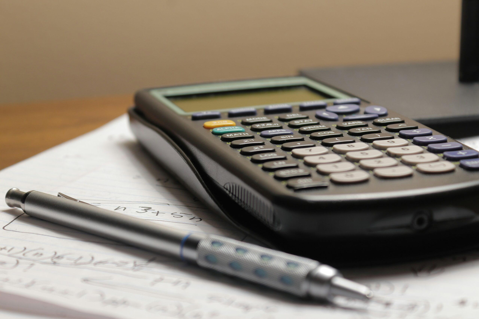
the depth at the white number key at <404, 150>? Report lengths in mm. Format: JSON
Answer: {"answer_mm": 276}
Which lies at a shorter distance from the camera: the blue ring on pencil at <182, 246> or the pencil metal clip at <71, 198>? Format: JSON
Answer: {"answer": "blue ring on pencil"}
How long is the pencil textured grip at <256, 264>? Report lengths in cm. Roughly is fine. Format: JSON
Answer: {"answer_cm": 4}
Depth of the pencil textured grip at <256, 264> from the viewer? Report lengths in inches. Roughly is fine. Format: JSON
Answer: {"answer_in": 10}
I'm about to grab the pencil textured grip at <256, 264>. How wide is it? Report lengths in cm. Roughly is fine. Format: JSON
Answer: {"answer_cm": 1}
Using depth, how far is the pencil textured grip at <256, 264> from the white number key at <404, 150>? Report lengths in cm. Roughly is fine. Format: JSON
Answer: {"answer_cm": 7}
